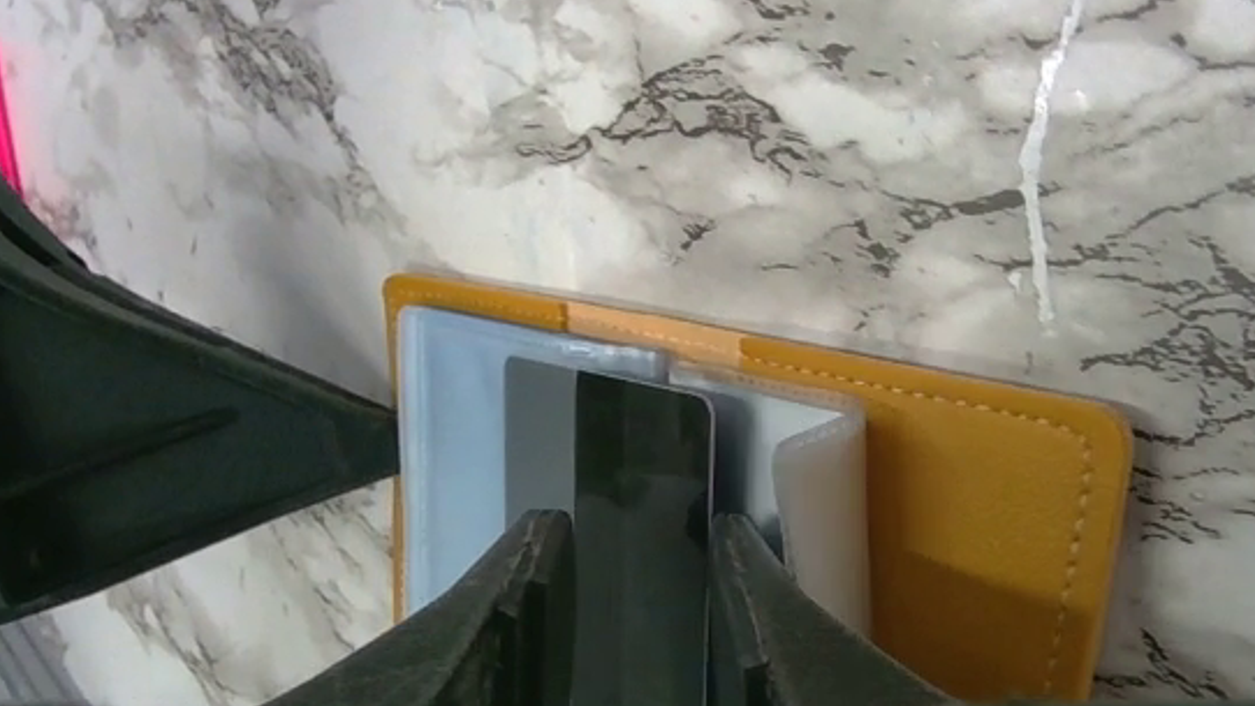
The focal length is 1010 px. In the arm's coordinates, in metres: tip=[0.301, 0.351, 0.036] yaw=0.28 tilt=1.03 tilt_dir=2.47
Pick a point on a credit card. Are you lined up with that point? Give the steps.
Credit card: pixel (607, 440)
Going straight down, the gripper lands at: (671, 528)
Error right in the picture ≈ -0.014 m
Error up in the picture ≈ 0.012 m
Picture right, in the arm's axes = (cos(yaw), sin(yaw)) = (cos(0.28), sin(0.28)) = (0.961, 0.276)
Picture up, in the arm's axes = (-sin(yaw), cos(yaw)) = (-0.276, 0.961)
Move = error right * picture right + error up * picture up = -0.014 * (0.961, 0.276) + 0.012 * (-0.276, 0.961) = (-0.017, 0.008) m
Target = tip + move = (0.301, 0.351) + (-0.017, 0.008) = (0.284, 0.359) m
Distance to move = sqrt((-0.017)^2 + 0.008^2) = 0.019 m
Lined up (within 0.02 m)? 0.019 < 0.02, so yes
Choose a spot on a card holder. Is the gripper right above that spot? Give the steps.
Card holder: pixel (985, 519)
Going straight down, the gripper lands at: (671, 528)
Error right in the picture ≈ 0.045 m
Error up in the picture ≈ 0.006 m
Picture right, in the arm's axes = (cos(yaw), sin(yaw)) = (cos(0.28), sin(0.28)) = (0.961, 0.276)
Picture up, in the arm's axes = (-sin(yaw), cos(yaw)) = (-0.276, 0.961)
Move = error right * picture right + error up * picture up = 0.045 * (0.961, 0.276) + 0.006 * (-0.276, 0.961) = (0.042, 0.018) m
Target = tip + move = (0.301, 0.351) + (0.042, 0.018) = (0.343, 0.369) m
Distance to move = sqrt(0.042^2 + 0.018^2) = 0.046 m
Lined up (within 0.02 m)? 0.046 >= 0.02, so no
